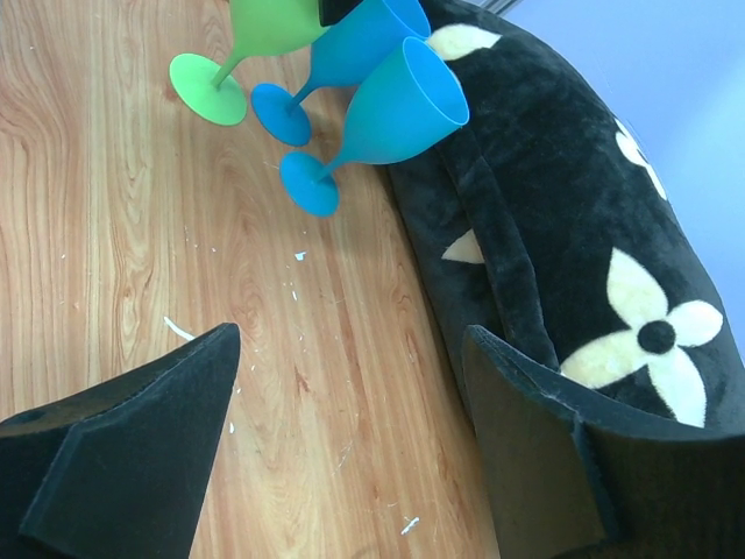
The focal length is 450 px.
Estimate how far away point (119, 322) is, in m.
0.28
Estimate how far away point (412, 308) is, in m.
0.51
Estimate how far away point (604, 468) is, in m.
0.06
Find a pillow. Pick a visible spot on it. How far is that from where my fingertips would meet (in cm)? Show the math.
Where the fingertips would meet: at (349, 336), depth ≈ 14.9 cm
Pillow: at (550, 241), depth ≈ 41.5 cm
Ahead = object depth - fingertip depth = 41.5 - 14.9 = 26.6 cm
Right of the fingertips ≈ 17.3 cm
Down from the fingertips ≈ -5.2 cm
Distance = √(ahead² + right² + down²) = √(26.6² + 17.3² + (-5.2)²) = 32.2 cm
